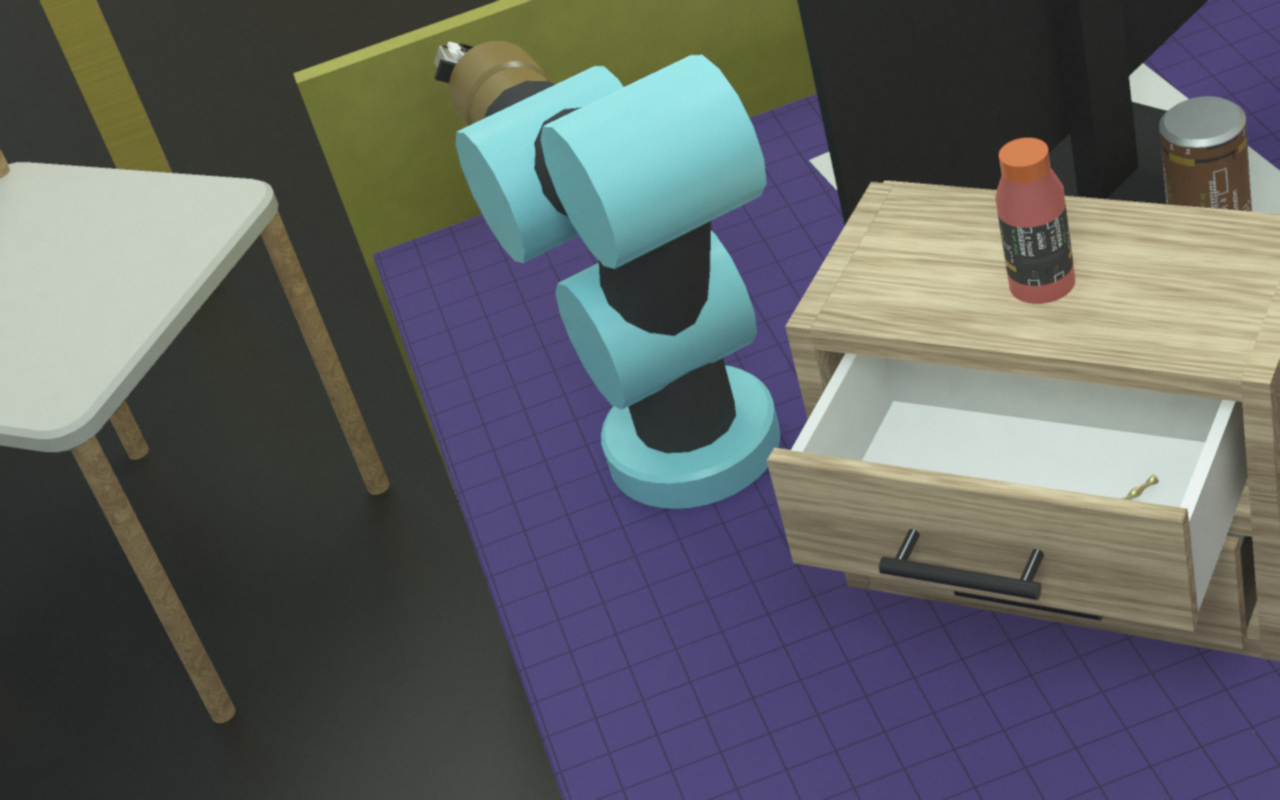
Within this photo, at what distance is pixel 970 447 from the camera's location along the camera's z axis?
4.976 ft

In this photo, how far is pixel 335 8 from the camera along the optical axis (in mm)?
3800

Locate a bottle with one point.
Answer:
(1033,224)

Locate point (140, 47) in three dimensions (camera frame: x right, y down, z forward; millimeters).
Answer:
(-857, -605, 3854)

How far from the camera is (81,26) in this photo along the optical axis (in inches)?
116.27

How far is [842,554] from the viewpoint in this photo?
4.744 ft

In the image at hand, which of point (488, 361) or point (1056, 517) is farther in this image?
point (488, 361)

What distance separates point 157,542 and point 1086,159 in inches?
56.32

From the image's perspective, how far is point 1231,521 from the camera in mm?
1415

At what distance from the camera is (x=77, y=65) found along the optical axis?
298.3 centimetres

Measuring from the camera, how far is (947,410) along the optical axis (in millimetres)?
1550

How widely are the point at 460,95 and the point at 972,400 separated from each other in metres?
0.48

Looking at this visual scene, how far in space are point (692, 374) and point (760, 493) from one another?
0.11 meters

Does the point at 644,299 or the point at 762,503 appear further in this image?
the point at 762,503

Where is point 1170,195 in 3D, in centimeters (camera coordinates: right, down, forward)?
(42.3, -16.3, 179.1)

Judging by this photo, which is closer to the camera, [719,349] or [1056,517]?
[1056,517]

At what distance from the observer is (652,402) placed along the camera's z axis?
1703 millimetres

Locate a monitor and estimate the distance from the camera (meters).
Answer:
[989,90], 1.759 meters

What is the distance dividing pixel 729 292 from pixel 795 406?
176mm
